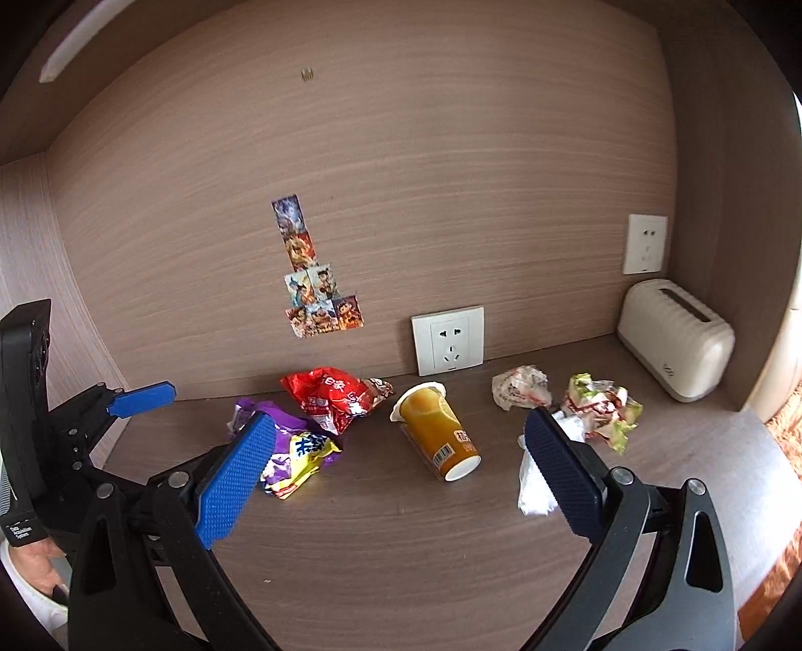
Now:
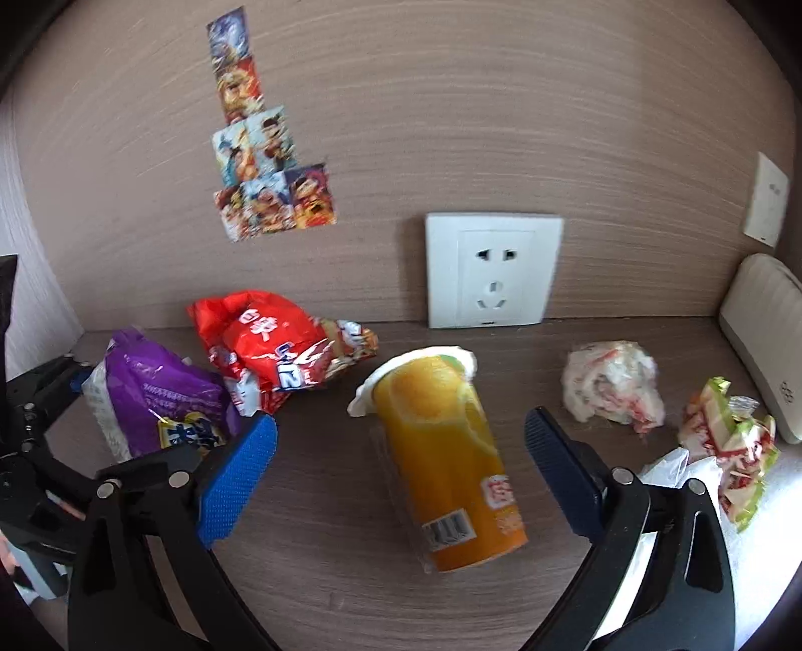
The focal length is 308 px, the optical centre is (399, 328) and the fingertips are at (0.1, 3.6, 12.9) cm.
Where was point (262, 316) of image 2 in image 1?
[336, 380]
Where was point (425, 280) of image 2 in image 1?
[414, 351]
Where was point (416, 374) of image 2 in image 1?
[419, 395]
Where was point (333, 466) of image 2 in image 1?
[384, 449]
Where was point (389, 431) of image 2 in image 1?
[409, 422]
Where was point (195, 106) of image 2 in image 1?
[267, 256]
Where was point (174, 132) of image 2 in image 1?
[253, 270]
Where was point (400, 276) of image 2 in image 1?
[400, 350]
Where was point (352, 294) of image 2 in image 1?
[373, 363]
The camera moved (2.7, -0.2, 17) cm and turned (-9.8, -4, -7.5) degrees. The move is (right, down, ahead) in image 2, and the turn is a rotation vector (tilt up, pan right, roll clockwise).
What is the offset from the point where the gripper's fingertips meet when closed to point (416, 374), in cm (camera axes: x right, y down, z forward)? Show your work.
In image 1: (419, 395)
Lens distortion: small
Without the rotation = (419, 395) rotated by (9.8, 4, 7.5) degrees = (435, 345)
Disparity in y = 345 - 374 = -29 px
Pixels from centre = 345 - 328 = 17 px
Depth = (focal length * move down - pixels from centre * move ahead) / disparity = (308 * (-0.2) - 17 * 17) / (-29) = (-61.6 - 289) / (-29) = -350.6 / (-29) = 12.1 cm
Right of the camera = (x - centre x) * depth / focal length = (416 - 399) * 12.1 / 308 = 0.7 cm
Down from the camera = (y - centre y) * depth / focal length = (374 - 328) * 12.1 / 308 = 1.8 cm
Offset = (right, down, depth) - fingertips = (0.7, 1.8, 12.1) - (0.1, 3.6, 12.9) = (0.6, -1.8, -0.8) cm
Between the fingers? no
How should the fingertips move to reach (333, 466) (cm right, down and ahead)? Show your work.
In image 1: (384, 449)
Lens distortion: small
Without the rotation = (384, 449) rotated by (9.8, 4, 7.5) degrees = (394, 390)
Disparity in y = 390 - 466 = -76 px
Pixels from centre = 390 - 328 = 62 px
Depth = (focal length * move down - pixels from centre * move ahead) / disparity = (308 * (-0.2) - 62 * 17) / (-76) = (-61.6 - 1054) / (-76) = -1115.6 / (-76) = 14.7 cm
Right of the camera ~ -3.5 cm
Down from the camera ~ 7.2 cm
Offset = (right, down, depth) - fingertips = (-3.5, 7.2, 14.7) - (0.1, 3.6, 12.9) = (-3.6, 3.6, 1.8) cm
Between the fingers? no
